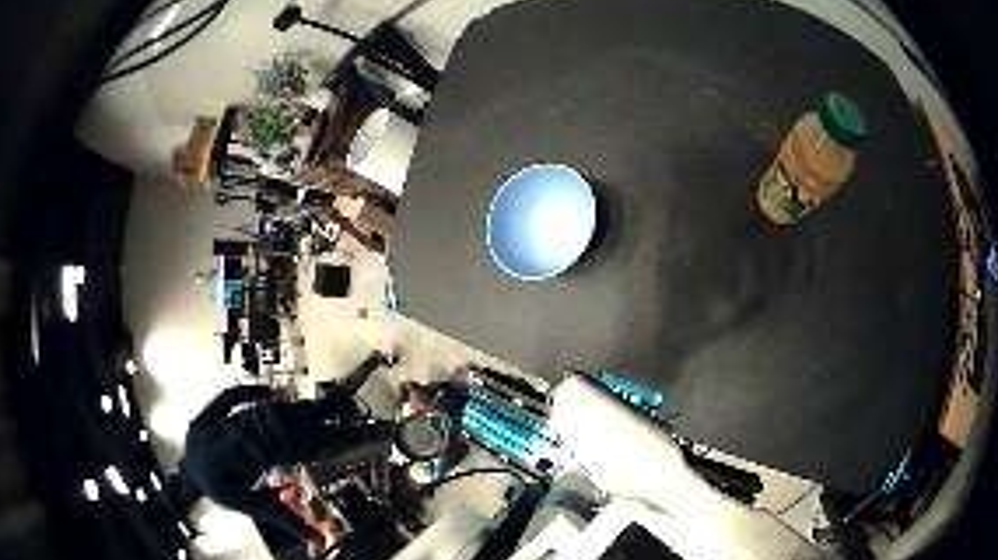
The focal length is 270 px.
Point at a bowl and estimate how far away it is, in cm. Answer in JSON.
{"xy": [541, 222], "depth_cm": 42.0}
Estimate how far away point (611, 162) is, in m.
0.37
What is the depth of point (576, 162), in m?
0.40
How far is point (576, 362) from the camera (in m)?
0.40
